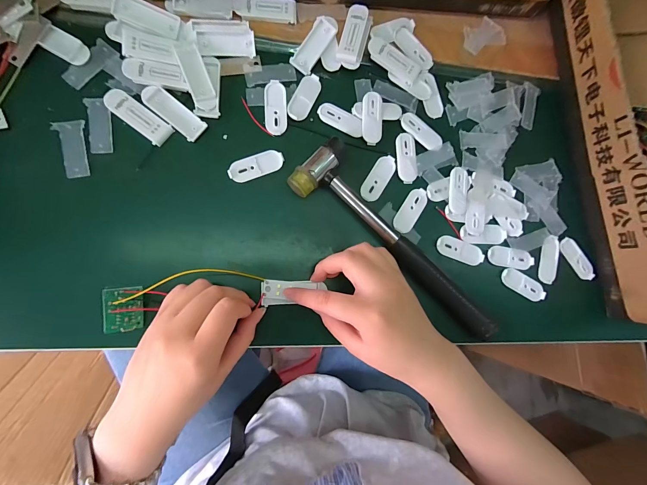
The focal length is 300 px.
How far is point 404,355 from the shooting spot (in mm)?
227

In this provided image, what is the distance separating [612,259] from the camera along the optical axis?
0.998 feet

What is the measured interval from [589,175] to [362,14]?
283 millimetres

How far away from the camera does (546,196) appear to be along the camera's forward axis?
313mm

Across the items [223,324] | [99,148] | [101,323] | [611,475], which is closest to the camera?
[223,324]

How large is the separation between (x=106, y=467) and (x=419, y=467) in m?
0.248

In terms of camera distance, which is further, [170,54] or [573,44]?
[573,44]

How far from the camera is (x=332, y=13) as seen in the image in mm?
291

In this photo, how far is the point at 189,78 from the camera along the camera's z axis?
0.862ft

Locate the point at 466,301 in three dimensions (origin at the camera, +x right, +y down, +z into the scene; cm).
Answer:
(13.2, 5.5, 28.0)

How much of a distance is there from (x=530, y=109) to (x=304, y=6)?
258mm

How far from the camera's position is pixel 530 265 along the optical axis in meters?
0.310

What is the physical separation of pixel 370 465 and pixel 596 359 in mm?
616

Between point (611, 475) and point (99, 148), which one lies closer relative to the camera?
point (99, 148)

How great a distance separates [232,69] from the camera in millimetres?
277

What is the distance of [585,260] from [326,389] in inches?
13.76

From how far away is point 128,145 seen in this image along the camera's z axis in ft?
0.847

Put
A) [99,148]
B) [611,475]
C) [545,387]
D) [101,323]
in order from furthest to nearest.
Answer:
[545,387] > [611,475] > [99,148] > [101,323]

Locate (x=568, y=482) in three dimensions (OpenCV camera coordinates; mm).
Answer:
(198, 195, 245)

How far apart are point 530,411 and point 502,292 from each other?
114.4 centimetres

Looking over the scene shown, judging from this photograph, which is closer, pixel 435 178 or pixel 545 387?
pixel 435 178

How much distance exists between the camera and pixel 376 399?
1.465ft

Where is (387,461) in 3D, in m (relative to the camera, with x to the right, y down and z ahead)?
(0.060, 0.208, 0.287)
